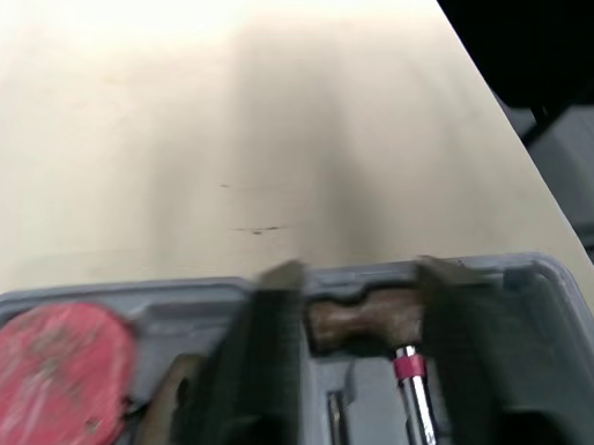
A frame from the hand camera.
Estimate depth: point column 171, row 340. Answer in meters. Roughly 0.187 meters.
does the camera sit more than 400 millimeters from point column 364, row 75 no
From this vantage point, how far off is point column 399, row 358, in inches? 6.7 inches from the camera.
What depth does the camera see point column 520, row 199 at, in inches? Depth: 9.3 inches.
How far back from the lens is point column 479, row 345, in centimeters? Approximately 6.7 centimeters.
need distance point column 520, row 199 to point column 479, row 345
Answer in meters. 0.195 meters or so.
